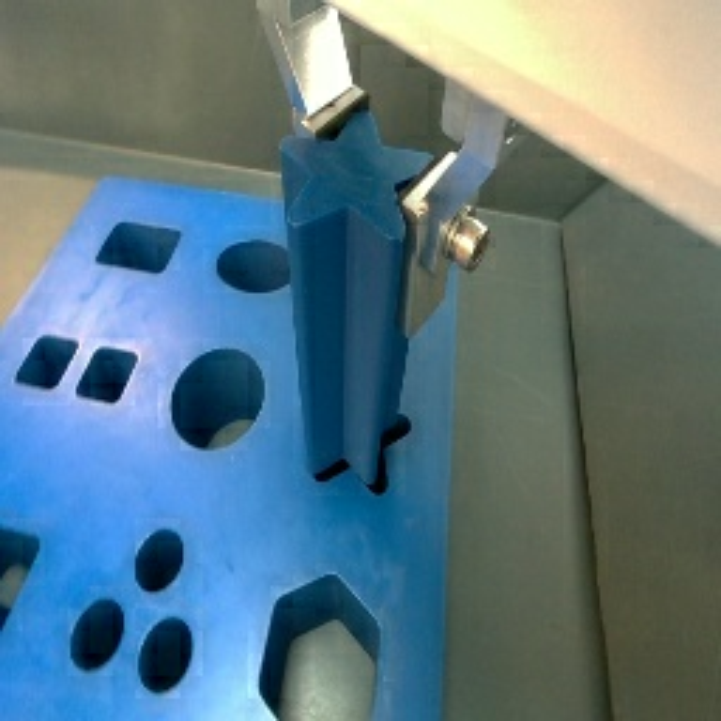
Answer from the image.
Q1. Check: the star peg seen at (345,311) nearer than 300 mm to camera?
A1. yes

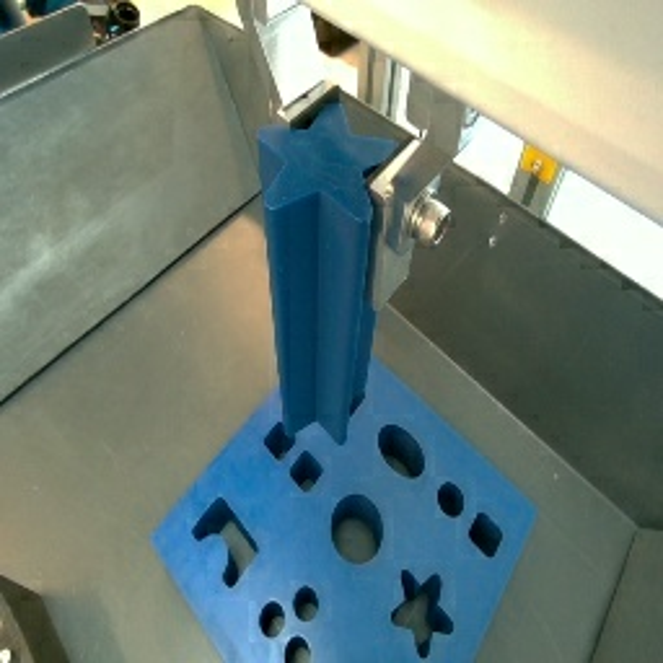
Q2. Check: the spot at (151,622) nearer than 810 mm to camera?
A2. yes

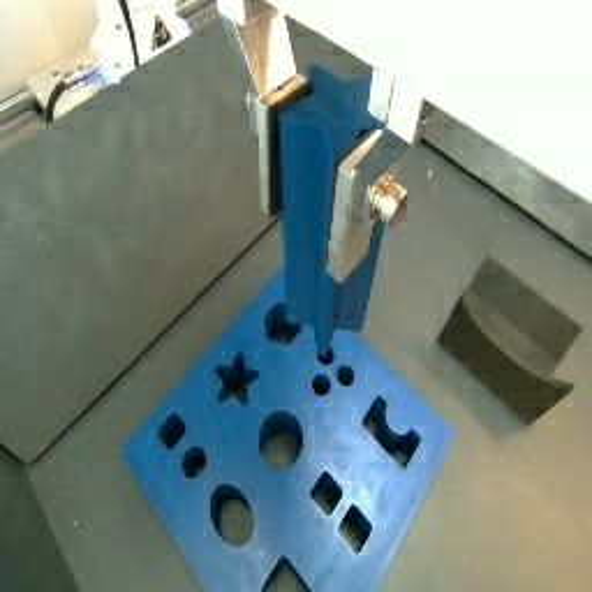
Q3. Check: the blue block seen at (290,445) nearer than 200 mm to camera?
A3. no

